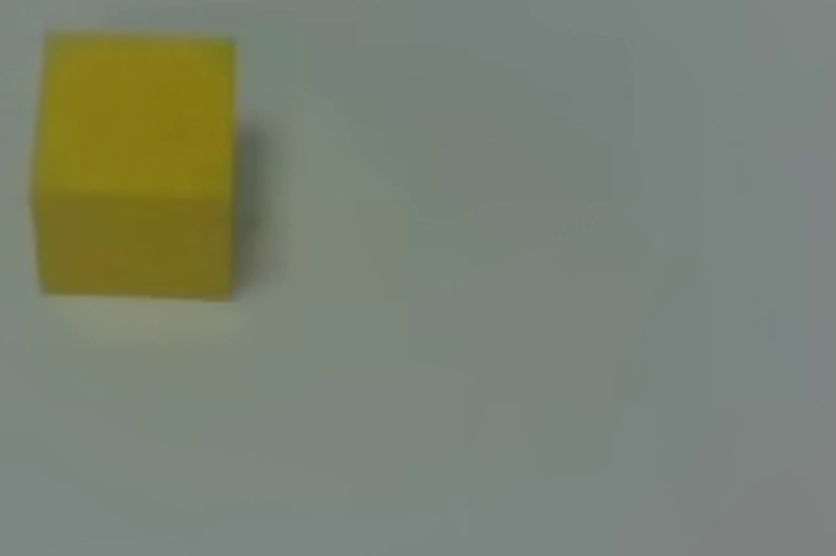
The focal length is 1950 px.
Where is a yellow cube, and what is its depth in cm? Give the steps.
Position in the image: (133, 162)
Opposite edges: (133, 36), (133, 294)
Size in the image = 294 - 36 = 258 px
Real size ≈ 5.3 cm
Depth = focal length × real size / size in the image = 1950 × 5.3 / 258 = 40.1 cm
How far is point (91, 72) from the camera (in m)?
0.40
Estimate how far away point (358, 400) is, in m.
0.39
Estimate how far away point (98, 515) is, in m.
0.38
